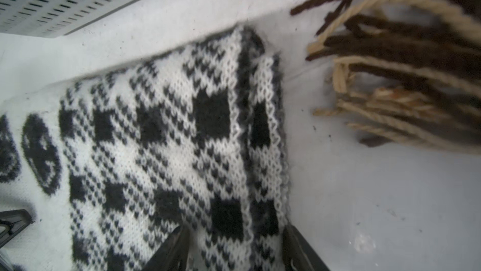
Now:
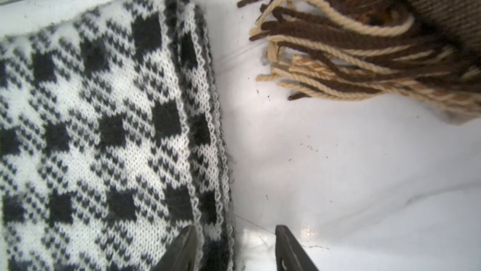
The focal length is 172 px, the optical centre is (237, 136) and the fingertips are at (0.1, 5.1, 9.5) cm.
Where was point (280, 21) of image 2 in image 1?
[357, 35]
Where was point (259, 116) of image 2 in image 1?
[315, 160]
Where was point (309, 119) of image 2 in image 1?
[391, 174]
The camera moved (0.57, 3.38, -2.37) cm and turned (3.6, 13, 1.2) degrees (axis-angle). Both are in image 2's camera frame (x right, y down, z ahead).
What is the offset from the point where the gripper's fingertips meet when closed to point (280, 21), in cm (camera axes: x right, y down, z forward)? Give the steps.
Match in image 1: (357, 35)
Lens distortion: small, but non-square pixels can throw off triangulation
Depth ≈ 11.6 cm
Right of the camera ≈ 3.0 cm
Down from the camera ≈ -7.3 cm
Offset = (right, down, depth) - fingertips = (3.0, -7.3, 11.6) - (0.1, 5.1, 9.5) = (2.9, -12.4, 2.1) cm
Would the fingertips close on that exact spot? no
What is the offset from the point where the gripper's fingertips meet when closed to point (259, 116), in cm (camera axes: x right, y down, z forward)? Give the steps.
Match in image 1: (315, 160)
Lens distortion: small
Without the rotation = (315, 160) rotated by (-3.6, -13, -1.2) degrees = (273, 168)
Shift in y = 168 - 116 = 52 px
Pixels from centre = 168 - 136 = 32 px
Depth = (focal length * move down - pixels from centre * move ahead) / shift = (172 * 3.38 - 32 * (-2.37)) / 52 = (581.36 - (-75.84)) / 52 = 657.2 / 52 = 12.6 cm
Right of the camera = (x - centre x) * depth / focal length = (259 - 237) * 12.6 / 172 = 1.6 cm
Down from the camera = (y - centre y) * depth / focal length = (116 - 136) * 12.6 / 172 = -1.5 cm
Offset = (right, down, depth) - fingertips = (1.6, -1.5, 12.6) - (0.1, 5.1, 9.5) = (1.5, -6.6, 3.1) cm
Would the fingertips close on that exact spot? no
